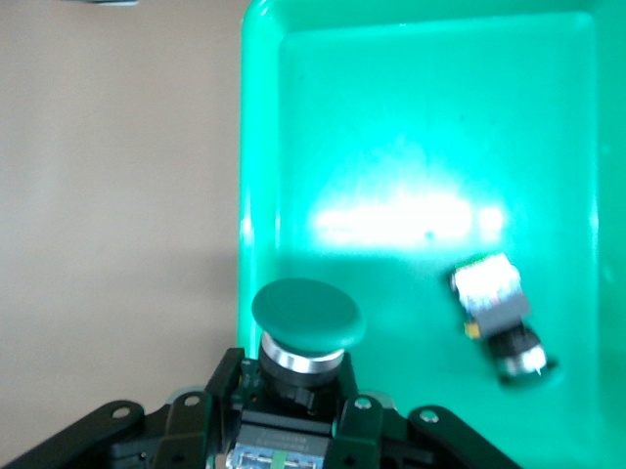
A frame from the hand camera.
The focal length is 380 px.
### Q: distance between the green tray at (391, 127) and the green-capped button at (307, 315)?
About 17.4 centimeters.

### I want to know how far the green tray at (391, 127) is from the camera.
Close to 26.1 centimeters.

### Which is at a greater distance from the camera, the green-capped button at (307, 315) or the point at (73, 223)?
The point at (73, 223) is deeper.

### What's the distance to the point at (424, 303) from the camera position?
Estimated at 25.5 centimeters.

### What's the camera's distance to the point at (555, 437)?
Roughly 24.1 centimeters from the viewpoint.

### At what distance from the camera does the point at (402, 110) appear?
Close to 26.0 centimeters.

### Estimate the real-world distance between the point at (73, 223) and the point at (382, 263).
Somewhere around 24.0 centimeters.

